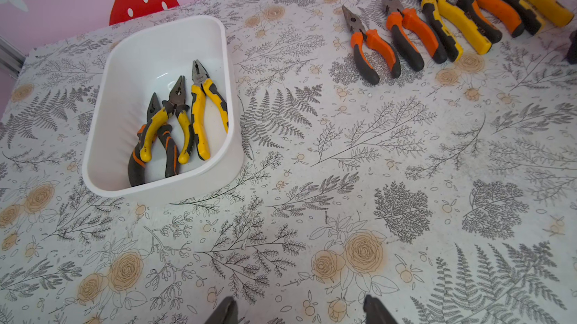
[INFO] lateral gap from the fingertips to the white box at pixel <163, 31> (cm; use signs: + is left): 19.5
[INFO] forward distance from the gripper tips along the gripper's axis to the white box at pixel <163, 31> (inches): 11.8
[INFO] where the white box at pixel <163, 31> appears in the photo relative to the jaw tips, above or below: above
